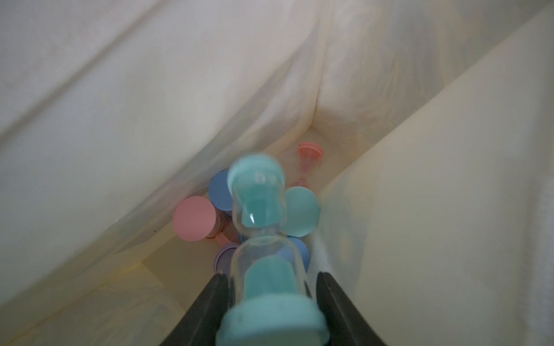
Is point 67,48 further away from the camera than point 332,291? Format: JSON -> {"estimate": false}
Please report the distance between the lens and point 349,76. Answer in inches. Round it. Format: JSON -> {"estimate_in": 8}
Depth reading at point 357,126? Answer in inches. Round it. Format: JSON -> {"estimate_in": 10}
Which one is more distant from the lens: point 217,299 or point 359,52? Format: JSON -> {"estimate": "point 359,52"}
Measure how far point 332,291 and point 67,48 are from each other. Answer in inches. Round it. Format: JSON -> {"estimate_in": 4}
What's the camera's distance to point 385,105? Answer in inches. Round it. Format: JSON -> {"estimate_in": 8}
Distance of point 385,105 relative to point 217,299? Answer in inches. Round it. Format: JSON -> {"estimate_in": 8}
